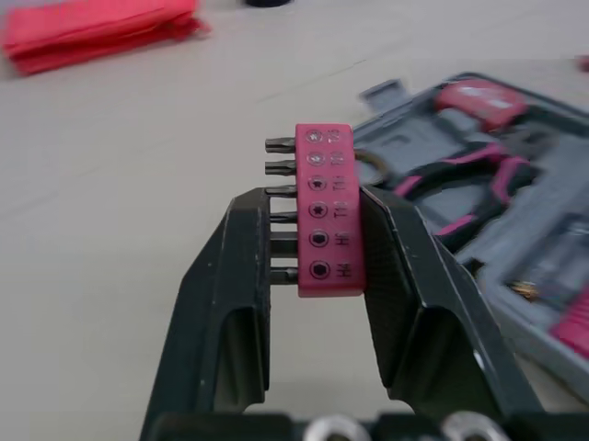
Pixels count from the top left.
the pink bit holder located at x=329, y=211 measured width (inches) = 0.6
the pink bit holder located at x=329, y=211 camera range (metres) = 0.086
